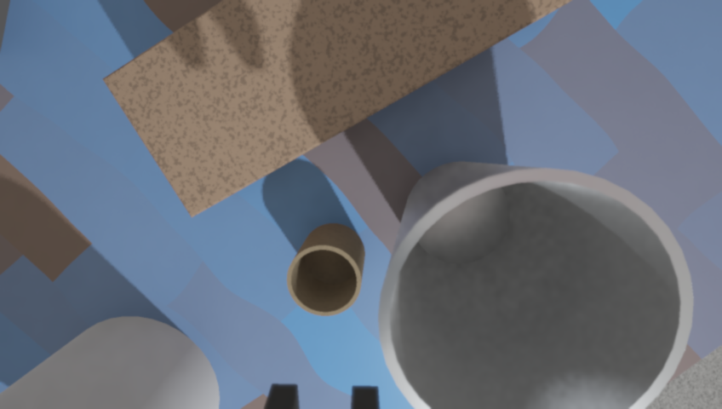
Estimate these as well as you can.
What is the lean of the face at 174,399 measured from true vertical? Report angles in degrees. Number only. 0
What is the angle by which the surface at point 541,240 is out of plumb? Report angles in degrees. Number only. 6
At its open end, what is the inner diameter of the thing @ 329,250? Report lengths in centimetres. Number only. 3
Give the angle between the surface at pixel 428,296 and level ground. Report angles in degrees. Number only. 84
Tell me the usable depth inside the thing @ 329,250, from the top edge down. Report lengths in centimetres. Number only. 3
